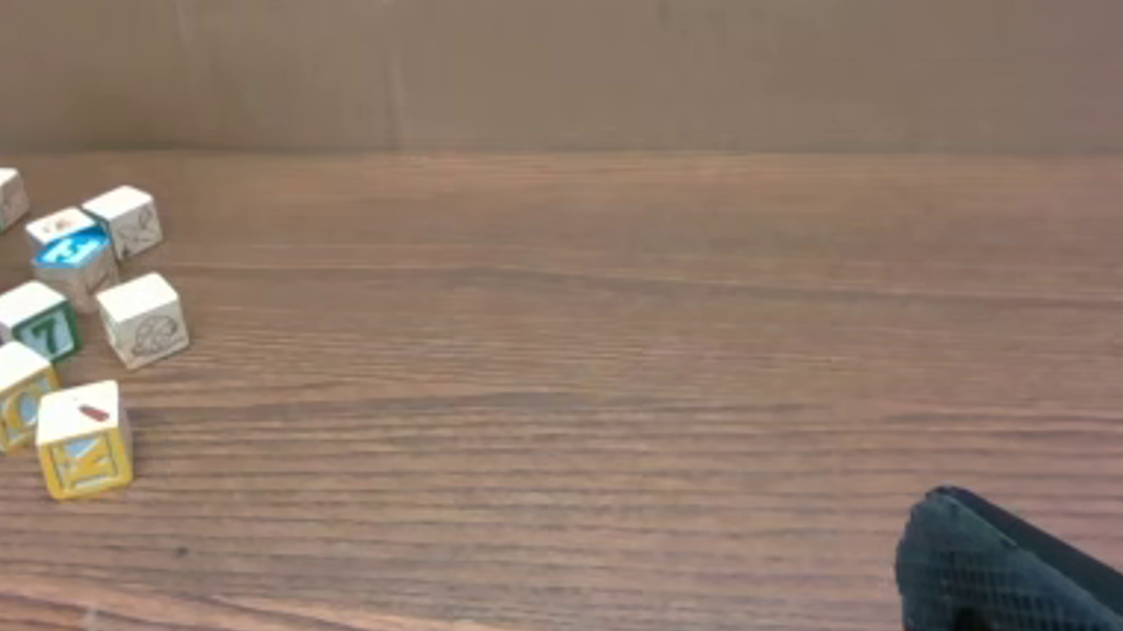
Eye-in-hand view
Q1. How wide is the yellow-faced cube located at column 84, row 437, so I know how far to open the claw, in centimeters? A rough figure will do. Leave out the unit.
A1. 3

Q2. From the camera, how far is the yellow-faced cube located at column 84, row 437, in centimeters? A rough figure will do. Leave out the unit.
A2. 36

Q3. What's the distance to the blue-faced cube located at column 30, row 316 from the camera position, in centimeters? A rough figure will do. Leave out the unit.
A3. 44

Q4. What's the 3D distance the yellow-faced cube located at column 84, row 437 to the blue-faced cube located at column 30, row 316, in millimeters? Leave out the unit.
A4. 99

